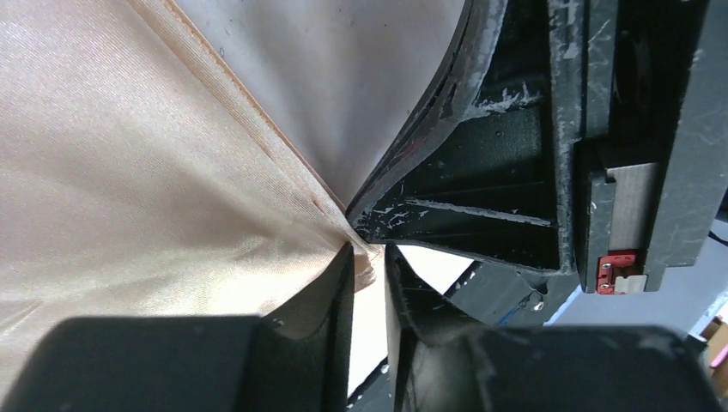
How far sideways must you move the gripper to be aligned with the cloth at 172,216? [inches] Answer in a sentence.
Measured left/right from the fingertips, the cloth at 172,216 sits 2.6 inches to the left.

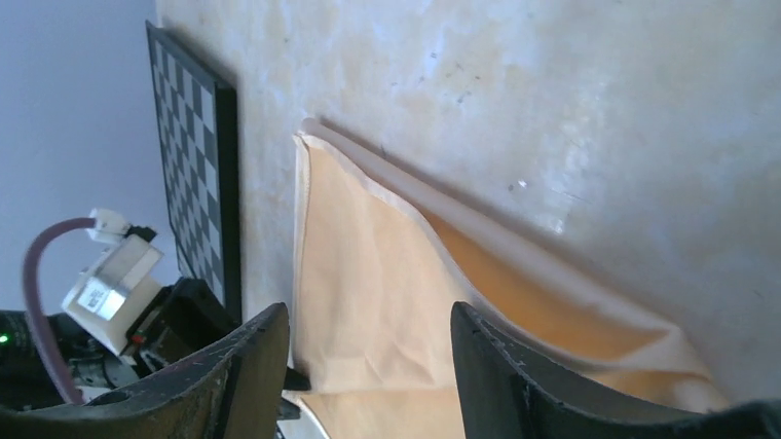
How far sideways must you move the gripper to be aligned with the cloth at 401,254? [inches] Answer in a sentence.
Measured left/right from the fingertips, the cloth at 401,254 sits 0.5 inches to the right.

